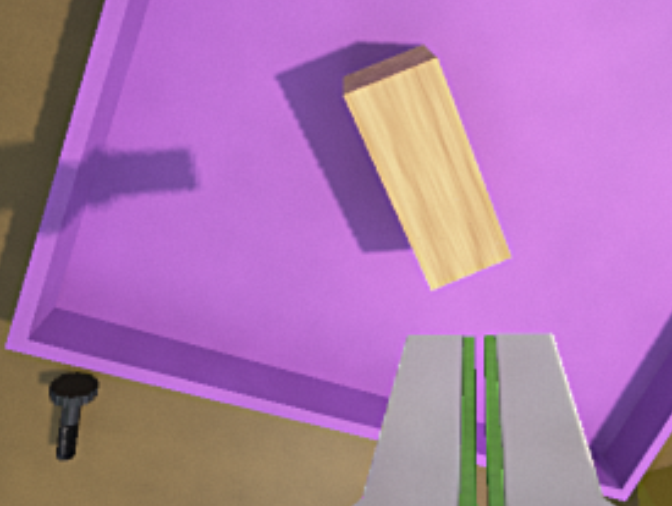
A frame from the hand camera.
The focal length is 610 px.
Can you tell me whether pixel (x=179, y=497) or the bolt at (x=72, y=394) is closer to the camera? Return JSON.

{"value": "bolt at (x=72, y=394)"}

Is it the case that pixel (x=282, y=265) lies farther from the camera than the tray at (x=555, y=8)? Return JSON.

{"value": true}

Estimate how far from the lens the block at (x=426, y=165) is. (in millimeters) Return JSON.

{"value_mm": 171}

distance from camera to pixel (x=636, y=331)? (in millimeters) Return JSON.

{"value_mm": 231}

Camera-wise, pixel (x=436, y=116) or pixel (x=656, y=404), which is closer? Return JSON.

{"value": "pixel (x=436, y=116)"}

Distance, the bolt at (x=72, y=394) to pixel (x=282, y=265)? (in millimeters) Return JSON.

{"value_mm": 81}

